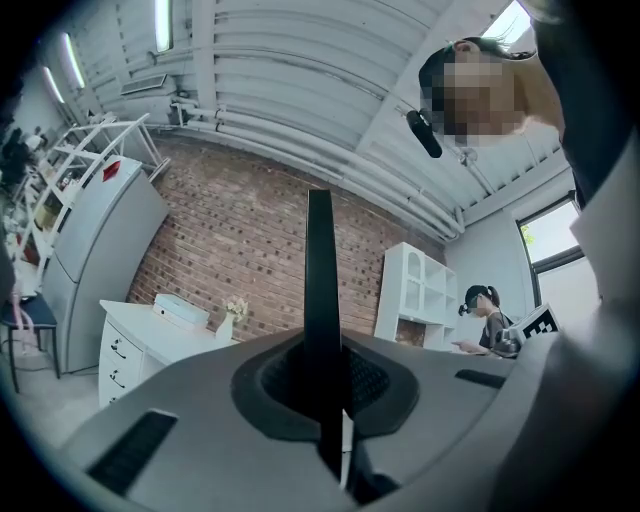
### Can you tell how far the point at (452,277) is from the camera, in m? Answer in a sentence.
The point at (452,277) is at a depth of 1.584 meters.

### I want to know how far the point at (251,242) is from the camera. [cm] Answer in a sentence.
The depth of the point at (251,242) is 126.6 centimeters.

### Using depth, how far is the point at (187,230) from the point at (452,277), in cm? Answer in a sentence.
The Euclidean distance from the point at (187,230) to the point at (452,277) measures 299.2 centimeters.

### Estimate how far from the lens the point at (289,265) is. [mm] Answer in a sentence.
From the viewpoint of this photo, the point at (289,265) is 1309 millimeters away.

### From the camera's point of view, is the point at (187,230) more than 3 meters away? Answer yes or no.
no

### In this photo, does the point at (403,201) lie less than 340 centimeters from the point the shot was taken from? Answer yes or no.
yes

